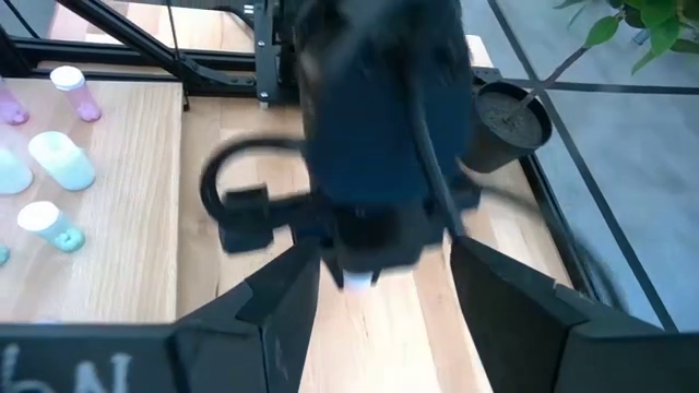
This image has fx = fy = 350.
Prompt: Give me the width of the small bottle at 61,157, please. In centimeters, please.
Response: 3.7

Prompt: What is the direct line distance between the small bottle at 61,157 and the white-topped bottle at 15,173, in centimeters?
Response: 6.4

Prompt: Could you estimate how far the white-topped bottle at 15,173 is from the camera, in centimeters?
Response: 34.3

